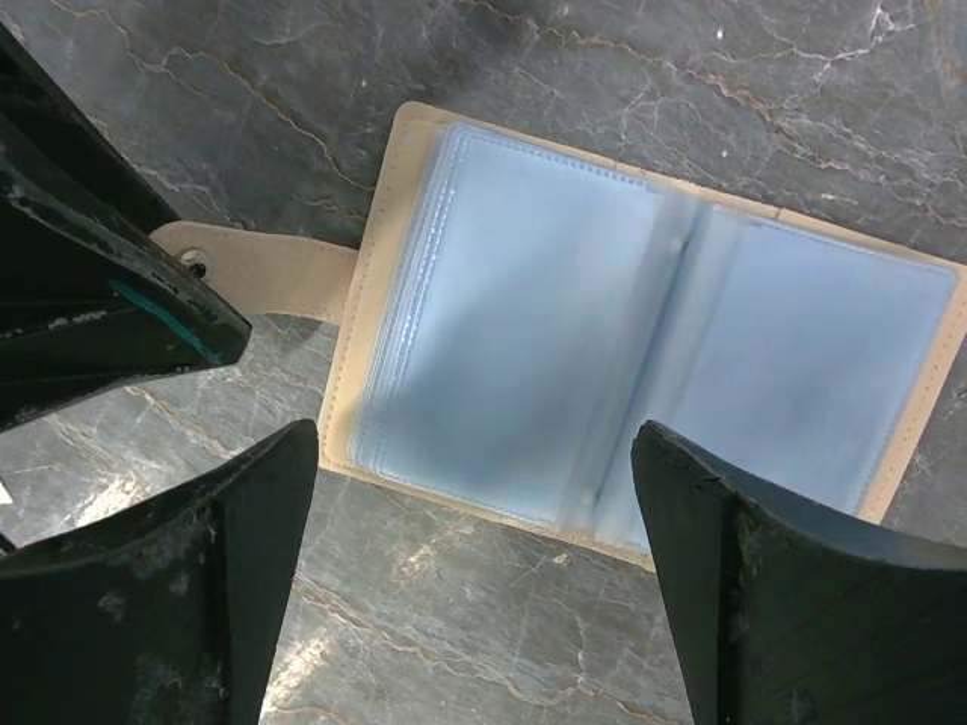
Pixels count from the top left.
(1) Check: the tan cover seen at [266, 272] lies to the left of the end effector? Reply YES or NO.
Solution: YES
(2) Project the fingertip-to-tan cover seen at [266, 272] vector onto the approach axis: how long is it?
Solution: About 0.041 meters, forward only.
